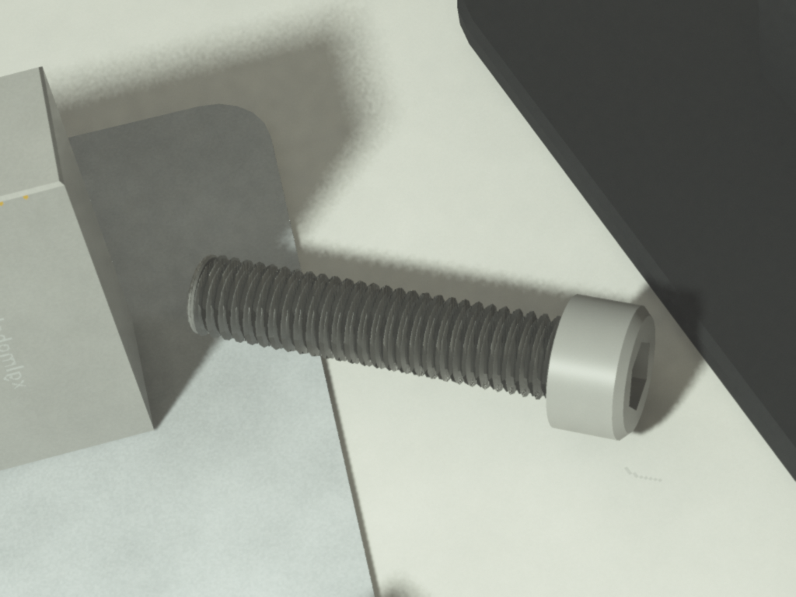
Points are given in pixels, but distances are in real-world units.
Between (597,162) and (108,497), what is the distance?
0.145 metres

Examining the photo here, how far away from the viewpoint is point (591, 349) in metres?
0.539

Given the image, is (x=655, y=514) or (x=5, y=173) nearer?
(x=5, y=173)

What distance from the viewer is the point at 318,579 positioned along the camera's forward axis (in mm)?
546

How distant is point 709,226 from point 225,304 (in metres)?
0.117

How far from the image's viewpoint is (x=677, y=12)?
63.0 centimetres

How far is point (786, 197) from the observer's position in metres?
0.586

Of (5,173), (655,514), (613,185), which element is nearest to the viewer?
(5,173)

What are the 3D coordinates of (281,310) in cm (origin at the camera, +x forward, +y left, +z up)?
(56.7, 2.7, -0.3)

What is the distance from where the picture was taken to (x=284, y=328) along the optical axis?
1.867 feet

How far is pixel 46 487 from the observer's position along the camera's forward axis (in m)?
0.573

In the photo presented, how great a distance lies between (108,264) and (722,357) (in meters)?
0.144

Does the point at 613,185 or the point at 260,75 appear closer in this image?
the point at 613,185

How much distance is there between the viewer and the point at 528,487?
55.6 cm

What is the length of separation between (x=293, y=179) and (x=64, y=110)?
7.0 cm

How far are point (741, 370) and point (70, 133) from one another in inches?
7.76

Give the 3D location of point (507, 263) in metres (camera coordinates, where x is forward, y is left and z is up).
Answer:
(0.598, -0.027, 0.009)

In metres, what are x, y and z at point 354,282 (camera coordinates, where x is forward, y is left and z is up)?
(0.601, 0.011, 0.004)

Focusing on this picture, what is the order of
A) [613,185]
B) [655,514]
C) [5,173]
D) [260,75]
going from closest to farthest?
[5,173] < [655,514] < [613,185] < [260,75]

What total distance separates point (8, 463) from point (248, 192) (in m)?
0.097

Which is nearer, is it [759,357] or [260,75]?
[759,357]

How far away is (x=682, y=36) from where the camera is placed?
2.048 feet

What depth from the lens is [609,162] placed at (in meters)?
0.601
